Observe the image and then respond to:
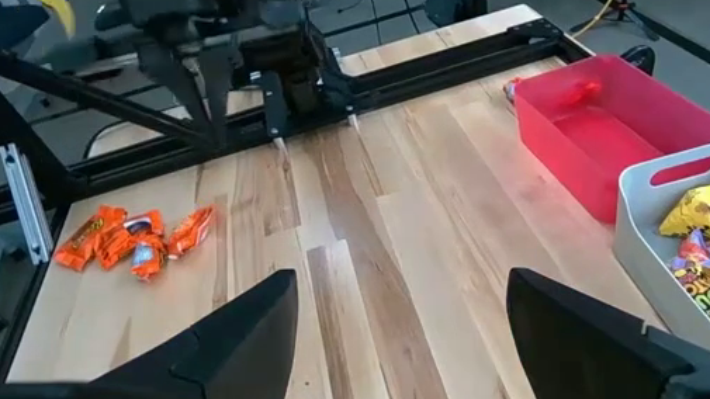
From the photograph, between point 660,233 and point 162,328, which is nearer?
point 660,233

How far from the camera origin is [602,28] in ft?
7.36

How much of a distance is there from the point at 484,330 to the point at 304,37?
0.39m

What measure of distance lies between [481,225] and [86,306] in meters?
0.43

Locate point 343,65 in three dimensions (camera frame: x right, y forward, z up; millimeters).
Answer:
(-18, 763, 223)

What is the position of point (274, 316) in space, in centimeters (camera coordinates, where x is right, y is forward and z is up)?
(-1.5, 8.4, -2.2)

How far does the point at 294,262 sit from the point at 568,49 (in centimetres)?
48.0

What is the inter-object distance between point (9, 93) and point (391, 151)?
0.46 meters

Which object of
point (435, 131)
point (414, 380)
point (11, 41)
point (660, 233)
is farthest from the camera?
point (11, 41)

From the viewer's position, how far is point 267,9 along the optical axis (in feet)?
1.12

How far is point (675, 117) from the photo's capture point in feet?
1.45

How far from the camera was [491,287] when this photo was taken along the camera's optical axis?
1.328ft

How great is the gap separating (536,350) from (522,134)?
1.565 feet

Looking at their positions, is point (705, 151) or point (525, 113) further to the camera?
point (525, 113)

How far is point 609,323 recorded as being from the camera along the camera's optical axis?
73mm

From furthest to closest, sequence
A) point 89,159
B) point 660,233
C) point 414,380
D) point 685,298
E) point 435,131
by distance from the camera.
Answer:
point 89,159
point 435,131
point 660,233
point 414,380
point 685,298

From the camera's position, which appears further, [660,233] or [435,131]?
[435,131]

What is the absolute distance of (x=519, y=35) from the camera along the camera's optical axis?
26.55 inches

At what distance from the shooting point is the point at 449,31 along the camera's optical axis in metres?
0.77

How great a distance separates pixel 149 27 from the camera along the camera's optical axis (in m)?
0.31

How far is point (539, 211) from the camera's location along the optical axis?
1.493ft

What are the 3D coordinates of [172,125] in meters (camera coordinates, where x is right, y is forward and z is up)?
(-0.241, 0.609, 0.098)

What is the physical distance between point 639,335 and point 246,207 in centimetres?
52.0
